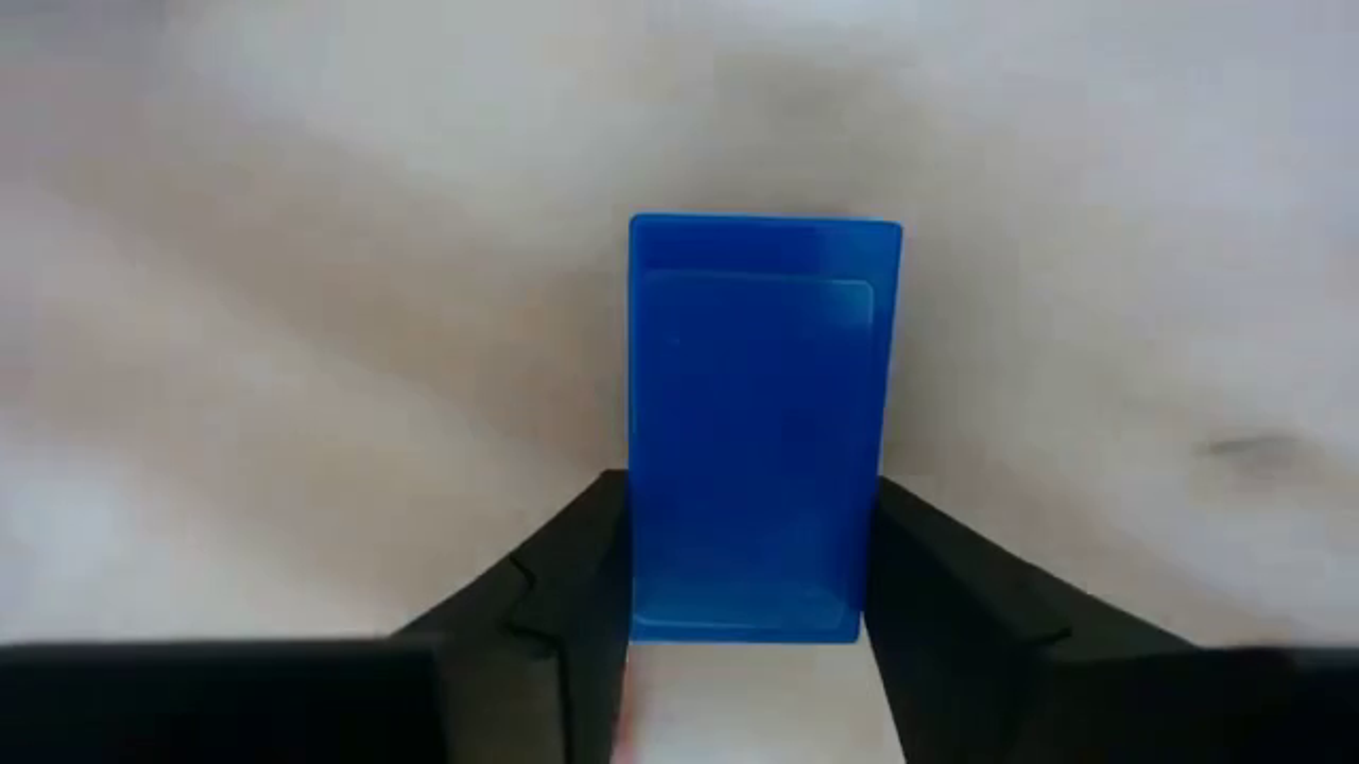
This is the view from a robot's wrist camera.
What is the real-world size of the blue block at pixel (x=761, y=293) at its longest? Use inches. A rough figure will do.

2 in

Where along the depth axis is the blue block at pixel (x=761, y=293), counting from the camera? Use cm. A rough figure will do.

9 cm

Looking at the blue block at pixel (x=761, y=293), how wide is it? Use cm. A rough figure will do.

3 cm

